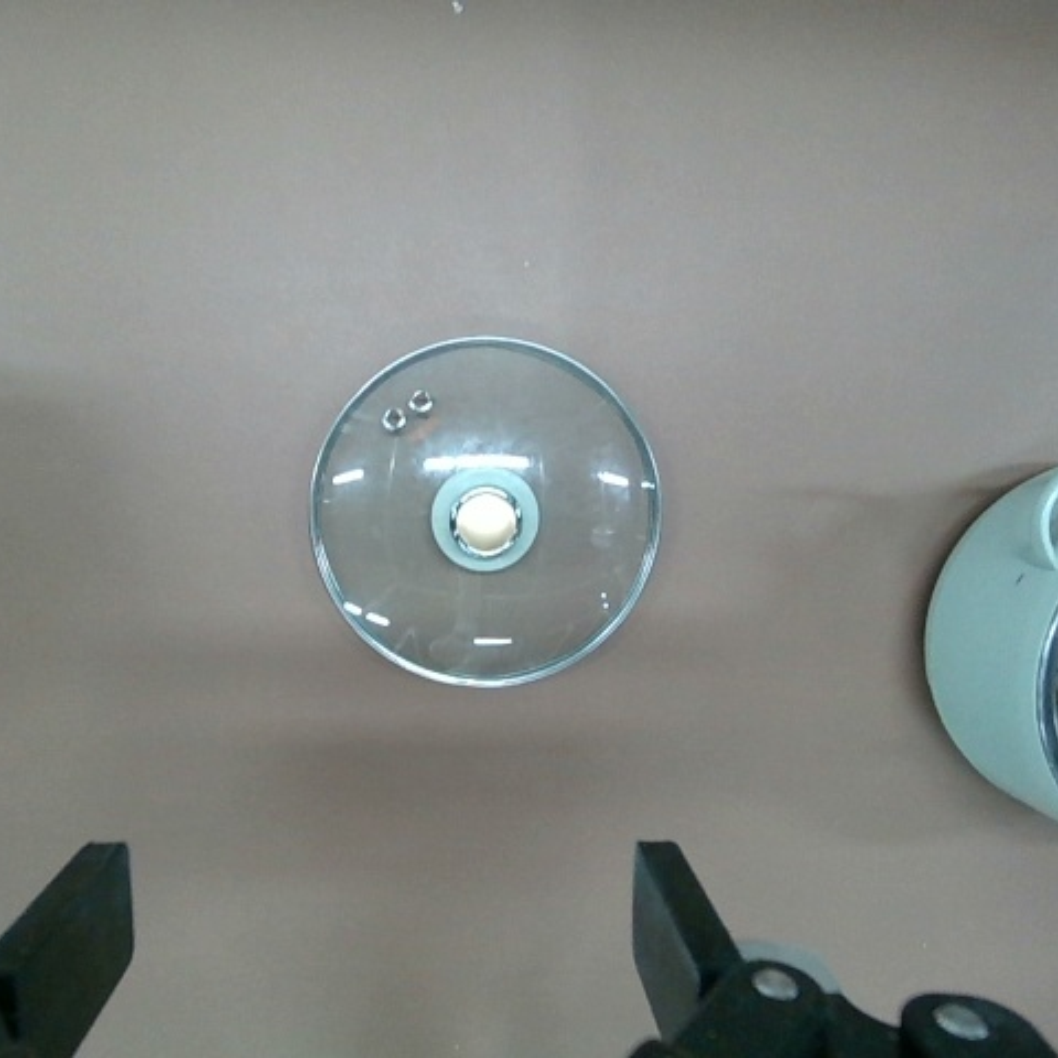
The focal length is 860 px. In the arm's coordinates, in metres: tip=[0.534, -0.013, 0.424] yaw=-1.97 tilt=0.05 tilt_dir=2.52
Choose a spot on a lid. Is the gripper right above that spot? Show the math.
Lid: at (488, 508)
Where the gripper would land: (431, 542)
Gap right in the image ≈ 0.038 m
Gap up in the image ≈ 0.025 m
Image right, in the arm's axes = (cos(yaw), sin(yaw)) = (cos(-1.97), sin(-1.97)) = (-0.389, -0.921)
Image up, in the arm's axes = (-sin(yaw), cos(yaw)) = (0.921, -0.389)
Move = gap right * image right + gap up * image up = 0.038 * (-0.389, -0.921) + 0.025 * (0.921, -0.389) = (0.008, -0.045) m
Goal = tip + move = (0.534, -0.013) + (0.008, -0.045) = (0.542, -0.058) m
Distance to move = sqrt(0.008^2 + (-0.045)^2) = 0.046 m
Lined up (within 0.02 m)? 0.046 >= 0.02, so no
